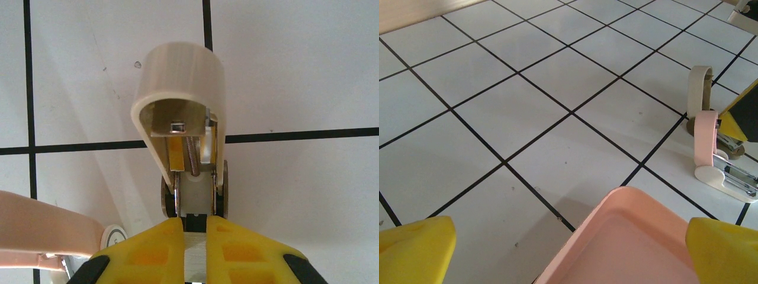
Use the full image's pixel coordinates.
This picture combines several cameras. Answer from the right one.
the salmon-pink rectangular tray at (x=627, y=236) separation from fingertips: 0.125m.
